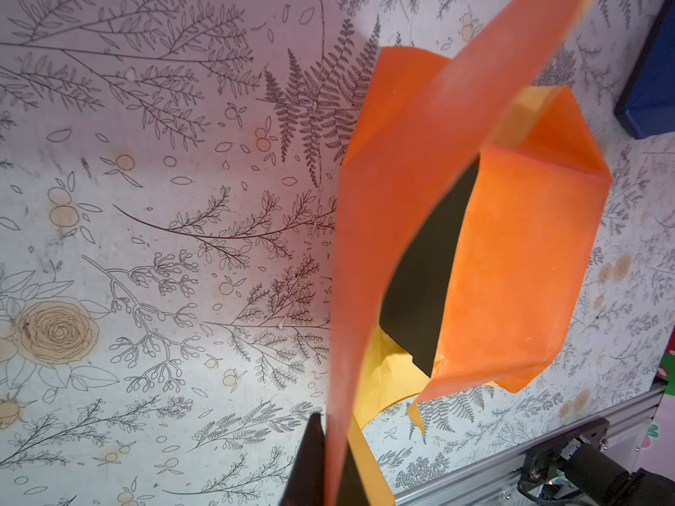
Any idea how far the spot at pixel column 282, row 384 is from the spot at pixel column 352, row 478, in mm? A rough figure will do. Digits only. Answer: 180
Given the spot at pixel column 214, row 468 and the spot at pixel column 352, row 478, return the one closer to the camera. Answer: spot at pixel column 352, row 478
Going by depth from the camera, is the spot at pixel column 607, row 30 the nearer one relative to the spot at pixel column 276, row 294? Answer: no
What is the depth value of the spot at pixel column 479, row 17, in mm? A rough figure will do. Digits only. Answer: 229
Estimate how far the spot at pixel column 214, row 468 lies from the spot at pixel column 607, row 30 in the physical scene. Report lengths in mm. A rough figure will do. Digits only. Answer: 511
Give the 3D distance separating the spot at pixel column 58, row 74 and the spot at pixel column 276, row 294. Report lengths in mm. A rough figure will do. Digits only. Answer: 162
farther from camera: the spot at pixel column 282, row 384 or the spot at pixel column 58, row 74? Answer: spot at pixel column 282, row 384
